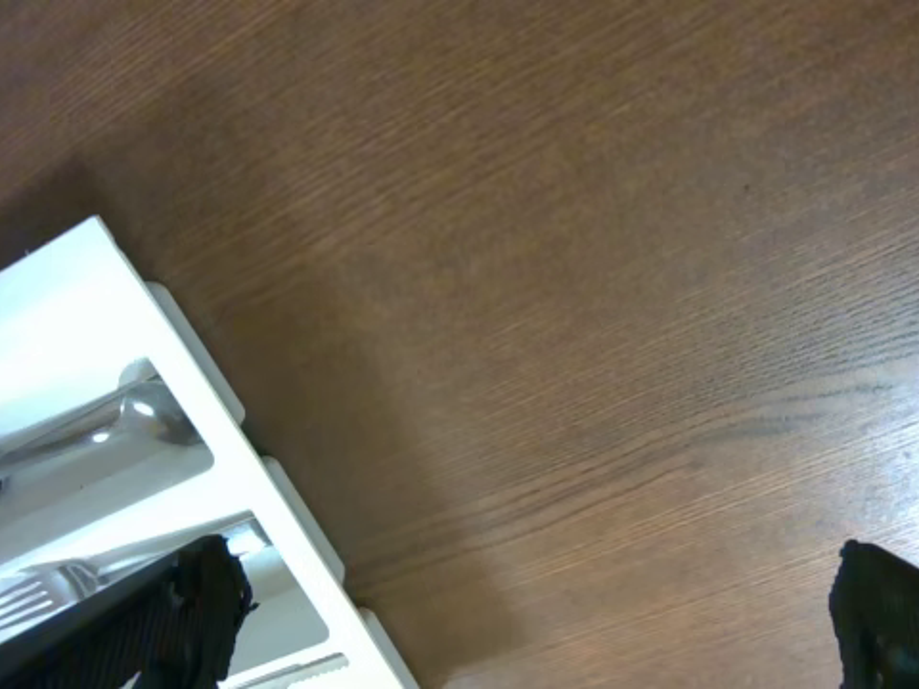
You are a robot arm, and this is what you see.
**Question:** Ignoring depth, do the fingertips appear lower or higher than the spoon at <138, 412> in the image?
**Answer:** Lower.

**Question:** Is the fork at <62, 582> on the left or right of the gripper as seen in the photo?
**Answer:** Left.

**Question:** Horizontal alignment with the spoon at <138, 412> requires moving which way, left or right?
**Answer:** Left.

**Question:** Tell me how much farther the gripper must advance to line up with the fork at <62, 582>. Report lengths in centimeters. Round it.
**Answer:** 21 cm.

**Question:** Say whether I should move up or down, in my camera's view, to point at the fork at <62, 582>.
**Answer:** Down.

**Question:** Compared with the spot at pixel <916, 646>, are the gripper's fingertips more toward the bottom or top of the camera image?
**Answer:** Top.

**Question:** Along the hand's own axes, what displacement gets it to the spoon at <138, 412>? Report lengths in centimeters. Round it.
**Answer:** Left: 22 cm, down: 11 cm, forward: 22 cm.

